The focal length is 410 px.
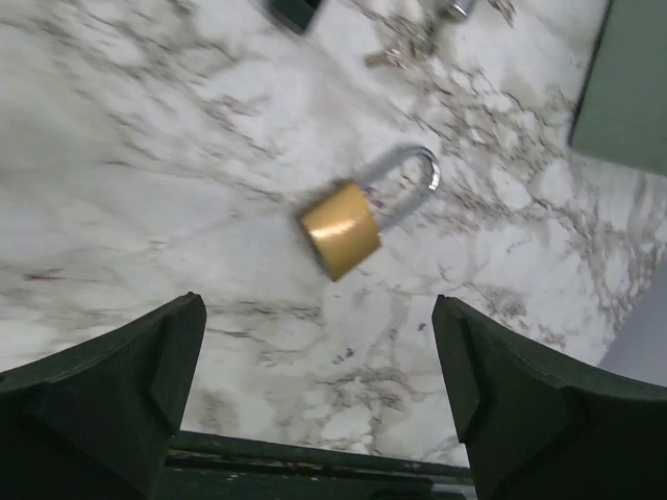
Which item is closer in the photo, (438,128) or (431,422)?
(438,128)

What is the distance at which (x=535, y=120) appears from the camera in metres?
0.360

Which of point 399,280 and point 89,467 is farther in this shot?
point 399,280

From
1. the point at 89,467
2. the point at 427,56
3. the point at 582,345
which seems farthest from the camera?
the point at 582,345

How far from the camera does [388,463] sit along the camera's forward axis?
43.4 centimetres

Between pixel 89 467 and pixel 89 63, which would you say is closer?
pixel 89 467

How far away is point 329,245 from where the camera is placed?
10.58 inches

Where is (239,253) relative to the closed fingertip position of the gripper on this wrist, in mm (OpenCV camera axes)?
(-54, -20, 106)

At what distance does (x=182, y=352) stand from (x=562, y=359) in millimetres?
106

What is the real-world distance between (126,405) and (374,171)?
0.746 feet

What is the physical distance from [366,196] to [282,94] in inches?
3.64

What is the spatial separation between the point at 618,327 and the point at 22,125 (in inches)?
30.40

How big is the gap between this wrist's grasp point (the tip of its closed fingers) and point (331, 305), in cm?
16.3

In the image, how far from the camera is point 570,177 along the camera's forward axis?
1.381 ft

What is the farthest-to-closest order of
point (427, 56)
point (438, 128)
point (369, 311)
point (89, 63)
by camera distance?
1. point (369, 311)
2. point (438, 128)
3. point (427, 56)
4. point (89, 63)

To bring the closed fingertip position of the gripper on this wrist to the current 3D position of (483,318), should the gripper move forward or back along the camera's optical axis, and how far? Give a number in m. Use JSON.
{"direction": "back", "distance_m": 0.031}

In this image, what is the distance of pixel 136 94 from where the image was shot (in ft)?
0.646

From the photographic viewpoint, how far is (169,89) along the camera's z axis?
20.4 centimetres

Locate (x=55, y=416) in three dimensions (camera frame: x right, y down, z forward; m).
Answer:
(-0.050, 0.028, 0.071)

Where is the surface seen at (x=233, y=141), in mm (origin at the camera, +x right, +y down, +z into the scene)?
(-58, -64, 230)

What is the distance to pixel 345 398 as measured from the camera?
0.358 meters

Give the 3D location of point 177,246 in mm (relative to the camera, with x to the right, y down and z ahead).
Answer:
(-91, -5, 234)

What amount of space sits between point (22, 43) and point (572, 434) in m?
0.232

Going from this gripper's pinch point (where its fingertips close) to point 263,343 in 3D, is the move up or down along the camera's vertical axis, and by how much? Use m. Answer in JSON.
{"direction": "down", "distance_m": 0.044}

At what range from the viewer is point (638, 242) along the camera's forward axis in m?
0.571

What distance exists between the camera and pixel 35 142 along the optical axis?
183 millimetres

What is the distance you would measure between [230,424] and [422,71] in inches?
11.32
